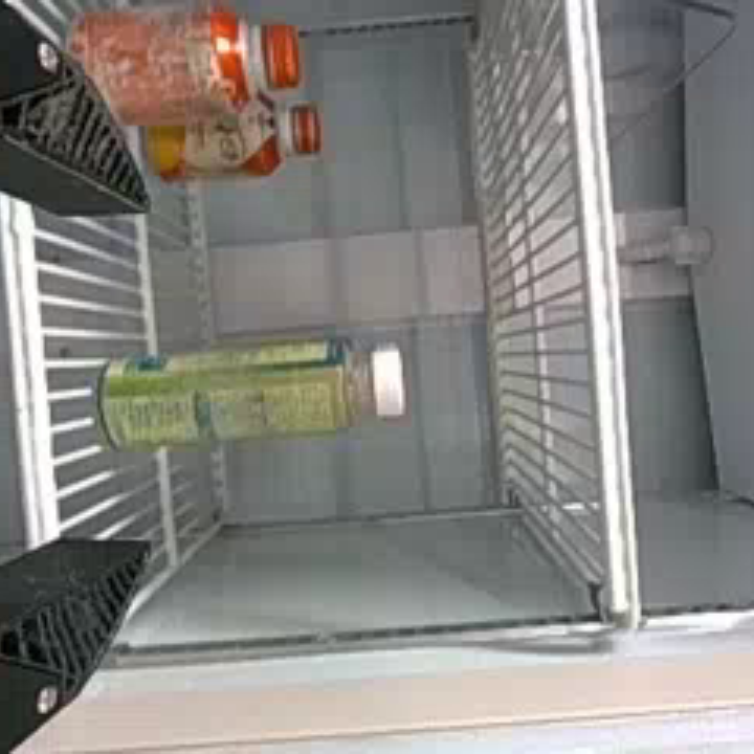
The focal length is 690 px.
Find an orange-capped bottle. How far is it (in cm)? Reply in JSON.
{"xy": [224, 149], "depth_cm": 51.0}
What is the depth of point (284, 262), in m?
0.66
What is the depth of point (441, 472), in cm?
68.2
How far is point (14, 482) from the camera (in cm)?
66.6
